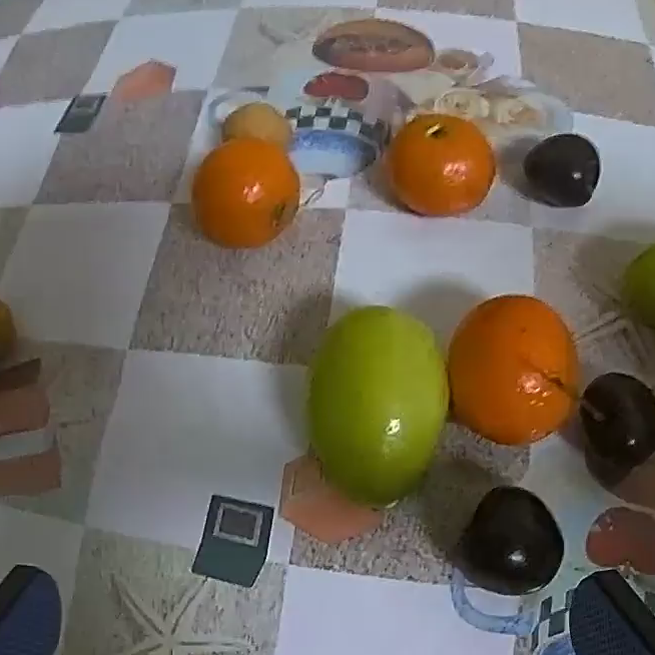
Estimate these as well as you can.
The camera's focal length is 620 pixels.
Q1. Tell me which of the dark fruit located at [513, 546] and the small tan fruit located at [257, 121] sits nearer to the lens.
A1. Of the small tan fruit located at [257, 121] and the dark fruit located at [513, 546], the one nearer the lens is the dark fruit.

